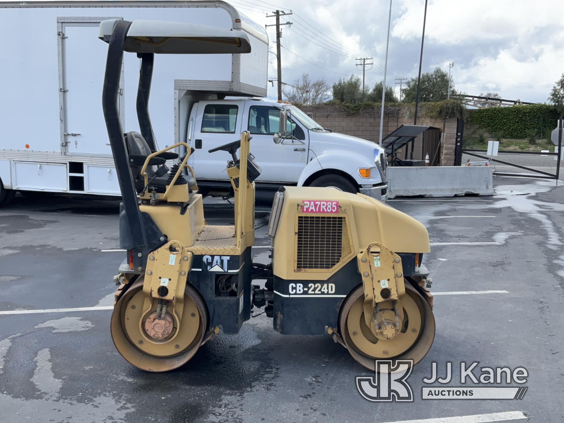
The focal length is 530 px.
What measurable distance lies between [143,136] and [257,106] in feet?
16.8

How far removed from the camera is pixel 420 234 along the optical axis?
13.9ft

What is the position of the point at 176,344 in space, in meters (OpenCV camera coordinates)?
(-0.84, 1.06, 4.24)

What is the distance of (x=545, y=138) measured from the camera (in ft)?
134

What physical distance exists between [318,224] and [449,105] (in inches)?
798

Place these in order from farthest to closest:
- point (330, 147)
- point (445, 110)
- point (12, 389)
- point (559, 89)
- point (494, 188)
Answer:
point (559, 89) > point (445, 110) > point (494, 188) > point (330, 147) > point (12, 389)

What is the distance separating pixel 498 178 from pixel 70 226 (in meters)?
17.3

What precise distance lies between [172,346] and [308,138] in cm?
655

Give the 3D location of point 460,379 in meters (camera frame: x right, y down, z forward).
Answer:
(1.43, 1.35, 4.28)

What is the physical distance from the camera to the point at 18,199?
13.4 m

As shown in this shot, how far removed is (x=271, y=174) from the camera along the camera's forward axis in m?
10.3

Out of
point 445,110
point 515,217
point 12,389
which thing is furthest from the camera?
point 445,110

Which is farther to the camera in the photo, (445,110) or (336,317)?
(445,110)

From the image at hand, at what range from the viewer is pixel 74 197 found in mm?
14383

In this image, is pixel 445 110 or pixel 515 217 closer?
pixel 515 217

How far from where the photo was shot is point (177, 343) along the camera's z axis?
4.24 meters

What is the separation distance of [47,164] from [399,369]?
903cm

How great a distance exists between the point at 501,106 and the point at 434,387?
41.8m

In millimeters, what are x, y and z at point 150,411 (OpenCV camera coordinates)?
(-917, 1393, 3730)

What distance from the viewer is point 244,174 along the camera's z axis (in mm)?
4285

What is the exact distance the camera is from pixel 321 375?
14.1 ft

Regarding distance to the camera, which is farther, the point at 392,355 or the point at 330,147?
the point at 330,147

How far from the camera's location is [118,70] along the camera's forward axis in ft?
13.1
